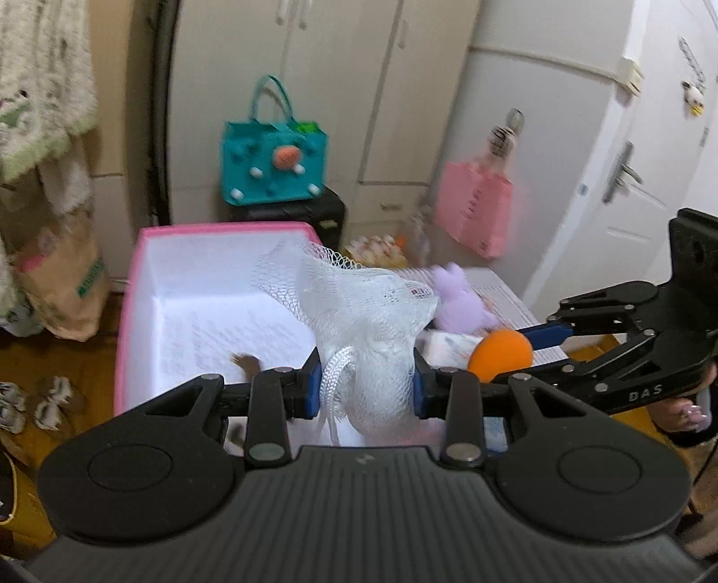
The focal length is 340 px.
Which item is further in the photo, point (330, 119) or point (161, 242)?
point (330, 119)

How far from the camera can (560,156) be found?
82.4cm

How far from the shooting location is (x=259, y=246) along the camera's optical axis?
15.47 inches

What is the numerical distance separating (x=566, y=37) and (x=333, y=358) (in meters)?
1.147

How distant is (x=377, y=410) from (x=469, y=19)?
1403 mm

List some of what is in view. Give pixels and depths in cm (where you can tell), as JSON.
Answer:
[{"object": "open pink box", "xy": [130, 287], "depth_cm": 24.5}, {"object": "pink paper bag", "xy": [476, 215], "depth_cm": 108.3}, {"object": "white mesh bath pouf", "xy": [373, 323]}]

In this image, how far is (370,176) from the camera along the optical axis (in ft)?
4.127

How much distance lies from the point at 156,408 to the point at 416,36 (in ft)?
4.149

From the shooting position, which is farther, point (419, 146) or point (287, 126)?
point (419, 146)

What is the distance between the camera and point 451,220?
1193 mm

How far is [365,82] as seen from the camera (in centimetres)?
99.7

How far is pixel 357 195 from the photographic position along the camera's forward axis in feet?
4.228

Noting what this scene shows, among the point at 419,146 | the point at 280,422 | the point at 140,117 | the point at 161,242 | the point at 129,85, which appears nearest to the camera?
the point at 280,422

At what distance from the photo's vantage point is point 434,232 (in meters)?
1.373

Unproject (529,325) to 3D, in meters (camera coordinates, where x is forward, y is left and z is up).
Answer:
(0.524, -0.289, -0.084)

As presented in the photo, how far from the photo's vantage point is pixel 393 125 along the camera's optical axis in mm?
1153

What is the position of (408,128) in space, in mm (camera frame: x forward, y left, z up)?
(1193, -178, 568)

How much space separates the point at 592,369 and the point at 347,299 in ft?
0.465
